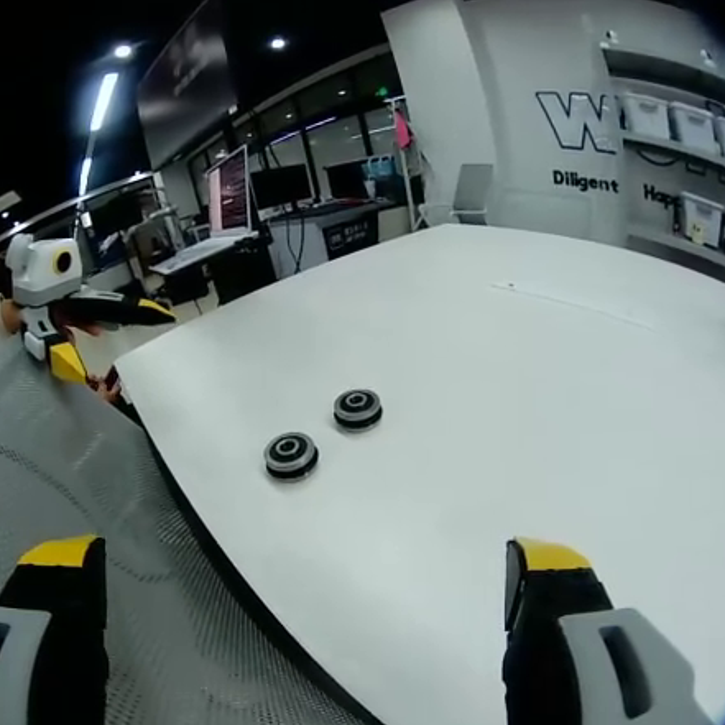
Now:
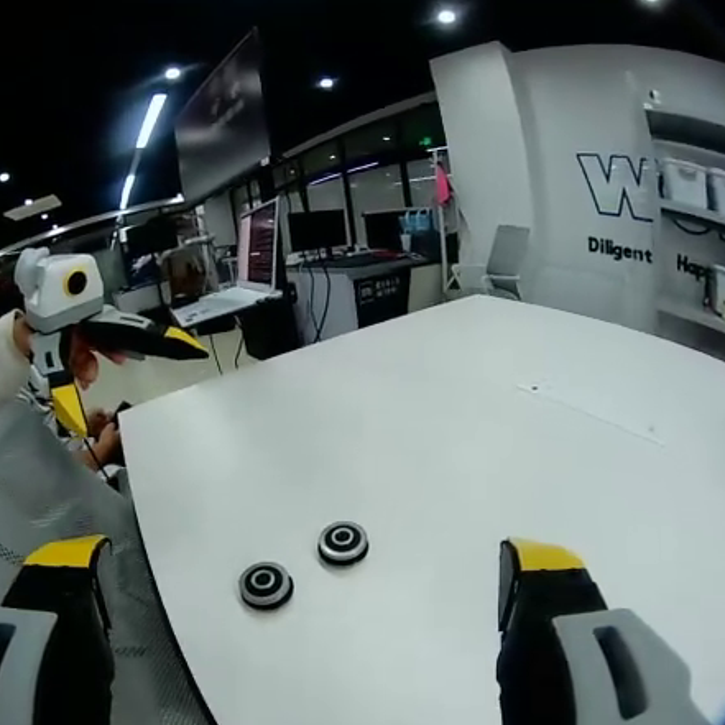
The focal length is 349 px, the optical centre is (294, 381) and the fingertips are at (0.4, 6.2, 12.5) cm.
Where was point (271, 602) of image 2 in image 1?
[297, 467]
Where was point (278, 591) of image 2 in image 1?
[303, 456]
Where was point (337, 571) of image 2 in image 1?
[355, 434]
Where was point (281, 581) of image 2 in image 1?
[306, 446]
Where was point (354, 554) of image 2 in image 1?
[369, 415]
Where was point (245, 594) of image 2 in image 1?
[271, 463]
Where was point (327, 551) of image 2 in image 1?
[344, 414]
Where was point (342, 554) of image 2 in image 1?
[358, 415]
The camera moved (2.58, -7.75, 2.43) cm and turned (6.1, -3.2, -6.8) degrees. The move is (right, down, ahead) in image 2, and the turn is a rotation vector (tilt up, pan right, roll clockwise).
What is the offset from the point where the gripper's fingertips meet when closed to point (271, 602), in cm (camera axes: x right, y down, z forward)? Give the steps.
In image 1: (297, 467)
Lens distortion: too large to triangulate
Depth by eye: about 23.2 cm
Right of the camera: about -1.8 cm
Down from the camera: about 17.2 cm
From the fingertips = (right, down, depth) - fingertips = (-1.8, 17.2, 23.2) - (0.4, 6.2, 12.5) = (-2.2, 11.0, 10.7) cm
Between the fingers? no
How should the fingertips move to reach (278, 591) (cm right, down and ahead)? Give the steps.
In image 1: (303, 456)
Lens distortion: too large to triangulate
Depth by eye: about 23.8 cm
Right of the camera: about -1.3 cm
Down from the camera: about 16.5 cm
From the fingertips = (right, down, depth) - fingertips = (-1.3, 16.5, 23.8) - (0.4, 6.2, 12.5) = (-1.7, 10.3, 11.3) cm
Between the fingers? no
